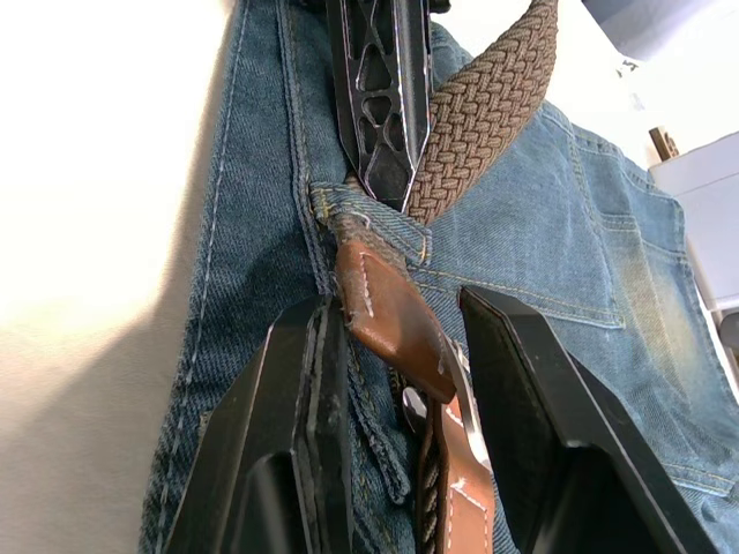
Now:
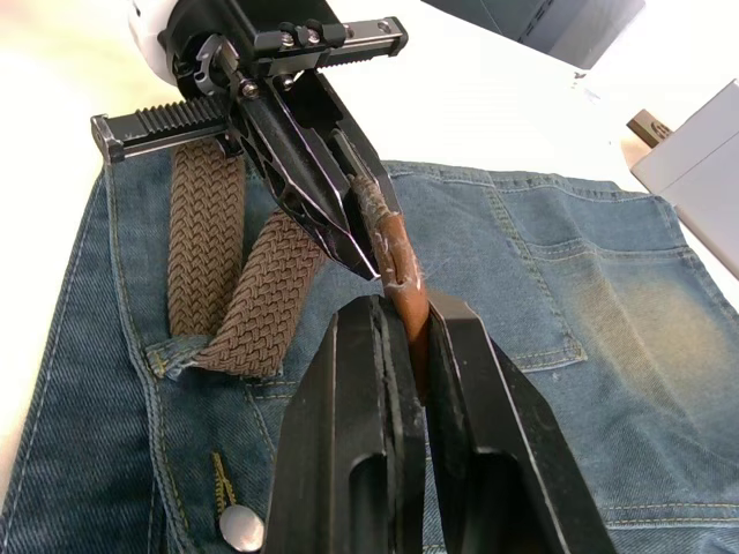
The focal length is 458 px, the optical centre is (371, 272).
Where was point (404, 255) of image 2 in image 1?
moved
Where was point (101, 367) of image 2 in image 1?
[274, 179]
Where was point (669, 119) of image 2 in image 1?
[682, 135]
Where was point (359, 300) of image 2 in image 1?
on the gripper
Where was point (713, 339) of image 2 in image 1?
[690, 340]
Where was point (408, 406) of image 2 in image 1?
on the gripper
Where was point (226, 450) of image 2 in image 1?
hidden
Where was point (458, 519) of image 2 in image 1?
on the gripper
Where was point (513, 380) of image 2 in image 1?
on the gripper
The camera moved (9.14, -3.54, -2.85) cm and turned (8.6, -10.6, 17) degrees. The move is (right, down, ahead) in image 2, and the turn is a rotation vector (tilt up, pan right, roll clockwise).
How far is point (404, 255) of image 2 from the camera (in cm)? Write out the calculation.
Match in image 1: it moved, so can't triangulate
Depth ~ 8.9 cm
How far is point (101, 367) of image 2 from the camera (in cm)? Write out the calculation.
Match in image 1: (274, 179)
Lens distortion: small
Without the rotation = (274, 179) rotated by (-8.6, 10.6, -17) degrees = (348, 268)
Shift in x = 348 - 101 = 247 px
Pixels from centre = 348 - 371 = -23 px
Depth = (focal length * move right - pixels from centre * move ahead) / shift = (458 * 9.14 - (-23) * (-2.85)) / 247 = (4186.12 - 65.55) / 247 = 4120.57 / 247 = 16.7 cm
